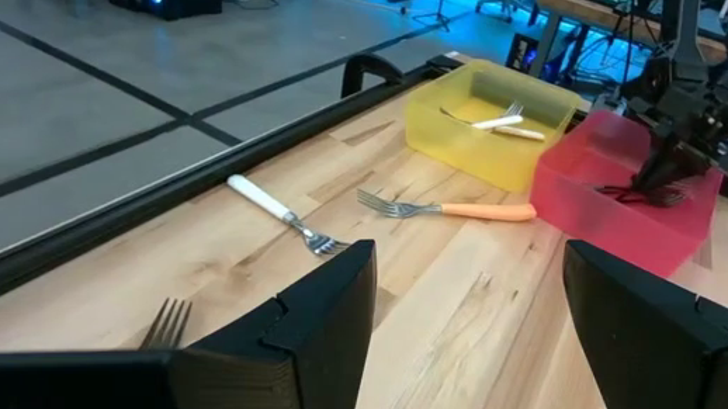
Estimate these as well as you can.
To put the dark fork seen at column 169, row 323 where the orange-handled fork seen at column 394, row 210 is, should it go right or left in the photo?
right
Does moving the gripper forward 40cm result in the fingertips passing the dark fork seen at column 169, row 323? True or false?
True
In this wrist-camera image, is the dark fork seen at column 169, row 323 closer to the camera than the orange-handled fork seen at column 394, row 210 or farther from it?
closer
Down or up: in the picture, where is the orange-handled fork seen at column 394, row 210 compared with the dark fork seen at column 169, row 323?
up
